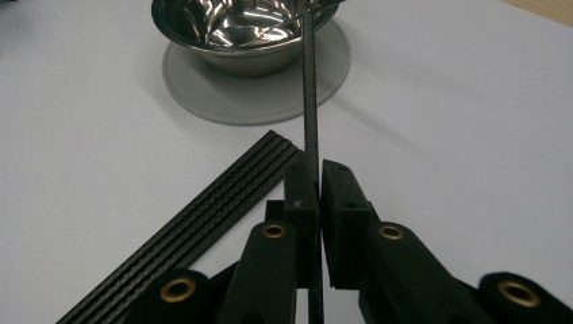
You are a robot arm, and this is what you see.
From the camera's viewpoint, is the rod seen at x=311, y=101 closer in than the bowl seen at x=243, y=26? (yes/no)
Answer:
yes
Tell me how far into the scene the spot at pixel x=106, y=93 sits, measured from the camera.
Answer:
9.3 inches
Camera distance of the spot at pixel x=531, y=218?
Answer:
6.8 inches
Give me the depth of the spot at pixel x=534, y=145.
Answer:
7.8 inches
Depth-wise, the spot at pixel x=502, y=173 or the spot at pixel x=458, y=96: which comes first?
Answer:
the spot at pixel x=502, y=173
